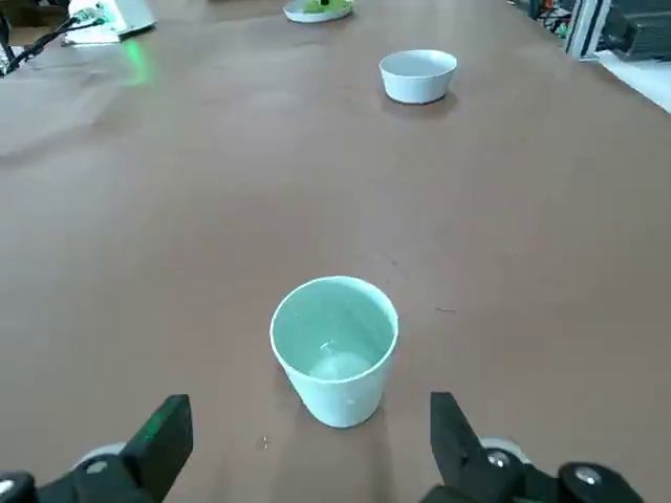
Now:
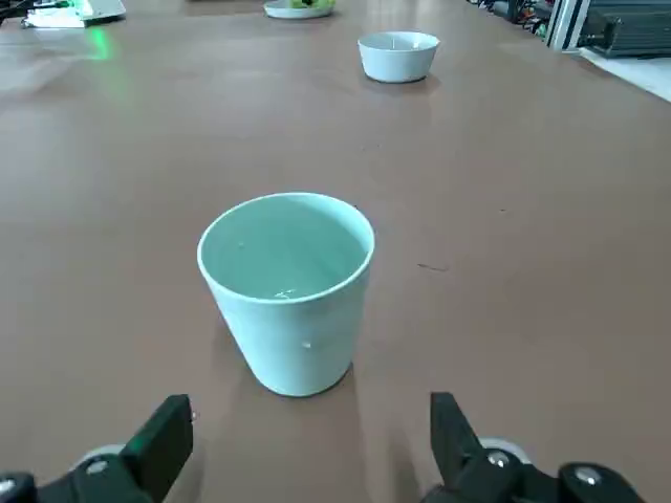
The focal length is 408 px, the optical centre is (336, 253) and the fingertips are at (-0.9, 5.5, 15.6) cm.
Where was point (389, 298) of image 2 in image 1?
[411, 340]
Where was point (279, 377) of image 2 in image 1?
[329, 417]
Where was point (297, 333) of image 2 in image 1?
[344, 396]
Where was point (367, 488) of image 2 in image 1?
[395, 498]
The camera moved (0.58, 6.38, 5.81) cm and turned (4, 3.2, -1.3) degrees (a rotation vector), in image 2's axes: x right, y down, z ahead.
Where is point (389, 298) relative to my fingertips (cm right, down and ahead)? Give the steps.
Match in image 1: (411, 340)
Lens distortion: small
Corrected for the turn = (411, 340) rotated by (-4, -3.2, 1.3) degrees = (386, 371)
Parallax in y = 371 − 298 = 73 px
Pixels from centre = 371 − 253 = 118 px
Depth = (focal length × move down − pixels from centre × move ahead) / parallax = (408 × 6.38 − 118 × 5.81) / 73 = (2603.04 − 685.58) / 73 = 1917.46 / 73 = 26.3 cm
Right of the camera = (x − centre x) × depth / focal length = (389 − 336) × 26.3 / 408 = 3.4 cm
Down from the camera = (y − centre y) × depth / focal length = (298 − 253) × 26.3 / 408 = 2.9 cm
Offset = (right, down, depth) − fingertips = (3.4, 2.9, 26.3) − (-0.9, 5.5, 15.6) = (4.3, -2.6, 10.7) cm
Between the fingers? no
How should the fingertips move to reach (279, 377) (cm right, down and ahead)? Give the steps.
Match in image 1: (329, 417)
Lens distortion: small
Corrected for the turn = (329, 417) rotated by (-4, -3.2, 1.3) degrees = (301, 451)
Parallax in y = 451 − 377 = 74 px
Pixels from centre = 451 − 253 = 198 px
Depth = (focal length × move down − pixels from centre × move ahead) / parallax = (408 × 6.38 − 198 × 5.81) / 74 = (2603.04 − 1150.38) / 74 = 1452.66 / 74 = 19.6 cm
Right of the camera = (x − centre x) × depth / focal length = (279 − 336) × 19.6 / 408 = -2.7 cm
Down from the camera = (y − centre y) × depth / focal length = (377 − 253) × 19.6 / 408 = 6.0 cm
Offset = (right, down, depth) − fingertips = (-2.7, 6.0, 19.6) − (-0.9, 5.5, 15.6) = (-1.8, 0.5, 4.0) cm
Between the fingers? no
